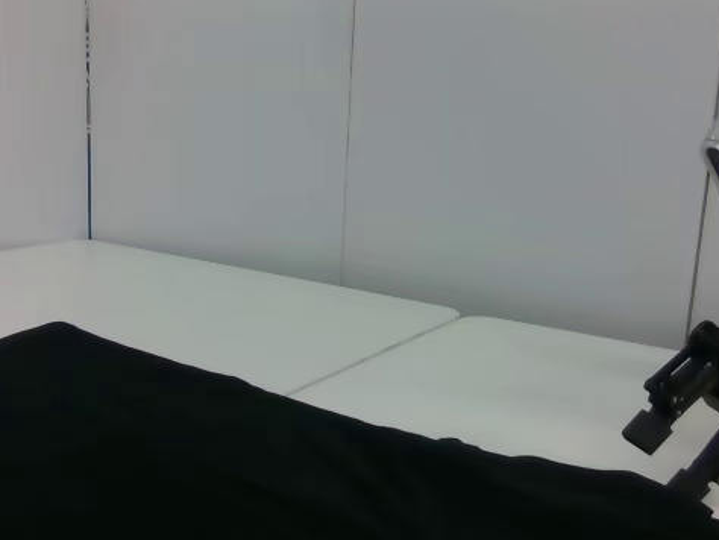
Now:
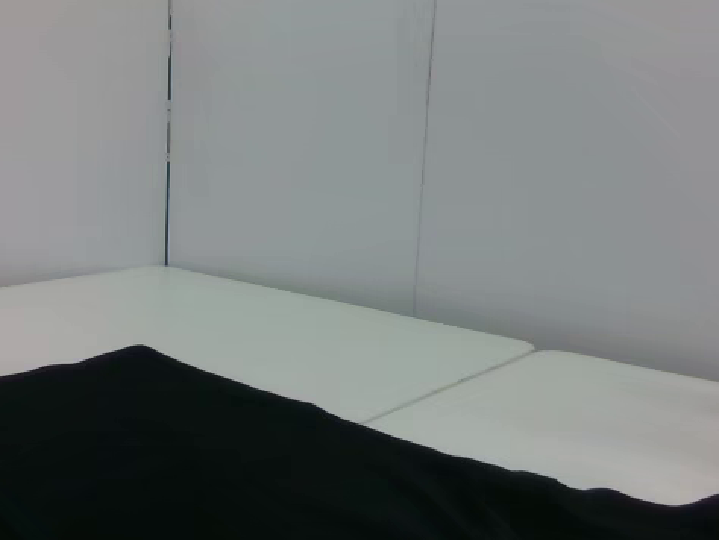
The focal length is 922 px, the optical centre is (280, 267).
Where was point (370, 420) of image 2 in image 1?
[295, 392]
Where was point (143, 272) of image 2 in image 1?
[65, 246]
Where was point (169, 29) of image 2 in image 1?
out of view
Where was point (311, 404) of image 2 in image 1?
[235, 377]
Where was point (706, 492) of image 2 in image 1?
[624, 454]
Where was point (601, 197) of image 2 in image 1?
[524, 164]
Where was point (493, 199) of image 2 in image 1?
[419, 167]
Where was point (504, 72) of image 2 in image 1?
[427, 37]
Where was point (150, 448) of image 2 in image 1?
[67, 428]
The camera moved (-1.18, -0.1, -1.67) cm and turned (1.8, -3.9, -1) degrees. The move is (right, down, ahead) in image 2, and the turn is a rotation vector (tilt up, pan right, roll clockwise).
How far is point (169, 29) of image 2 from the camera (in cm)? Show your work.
In image 1: out of view, so can't triangulate
Depth: about 124.5 cm
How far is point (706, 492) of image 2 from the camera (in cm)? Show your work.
In image 1: (624, 454)
Lens distortion: small
Without the rotation = (624, 454) rotated by (-1.8, 3.9, 1) degrees = (697, 497)
Disparity in x = 697 - 706 = -9 px, too small to triangulate
Depth: about 61.4 cm
